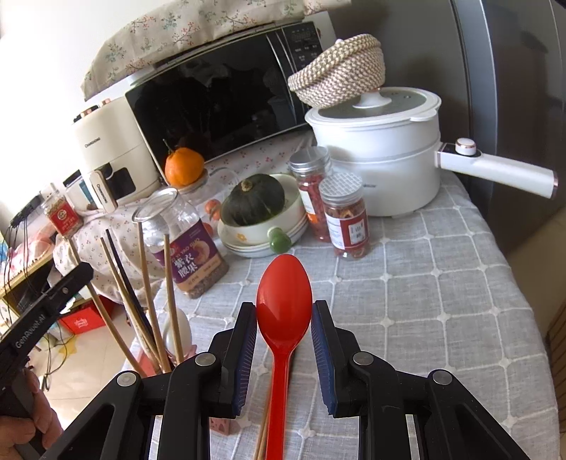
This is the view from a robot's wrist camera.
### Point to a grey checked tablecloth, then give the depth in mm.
(425, 300), 298 millimetres

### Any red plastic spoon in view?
yep

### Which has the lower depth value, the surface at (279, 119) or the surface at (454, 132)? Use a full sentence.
In this photo, of the surface at (279, 119) and the surface at (454, 132), the one closer to the camera is the surface at (454, 132).

